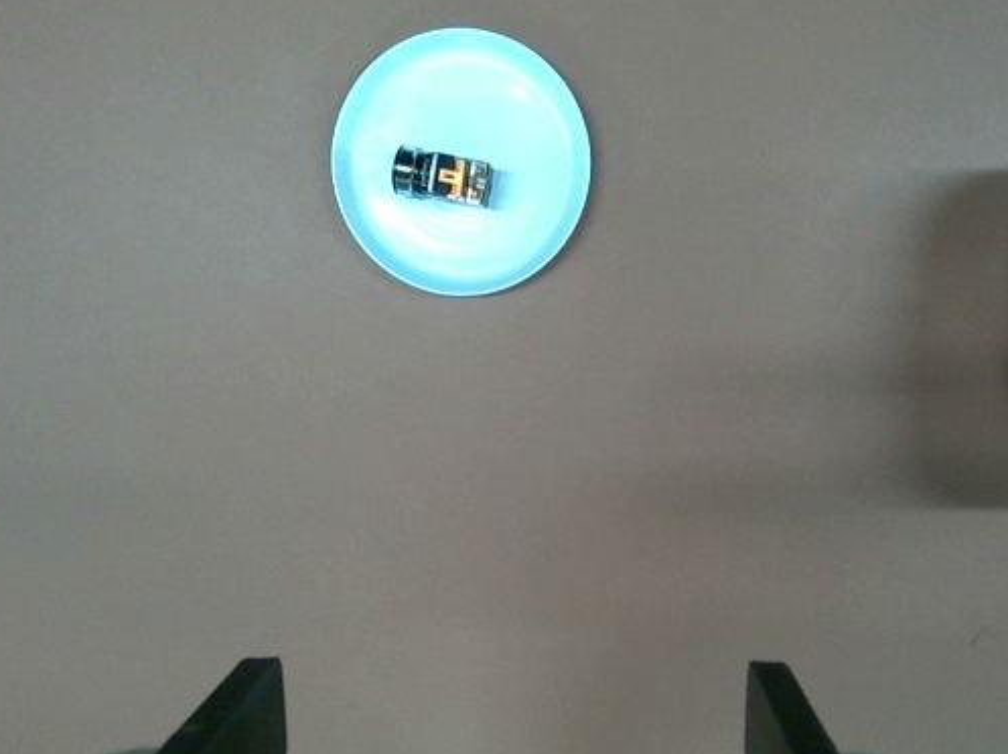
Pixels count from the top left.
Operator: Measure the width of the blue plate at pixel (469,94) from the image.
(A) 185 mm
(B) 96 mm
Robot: (A) 185 mm
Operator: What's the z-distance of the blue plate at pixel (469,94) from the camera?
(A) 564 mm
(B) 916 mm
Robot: (A) 564 mm
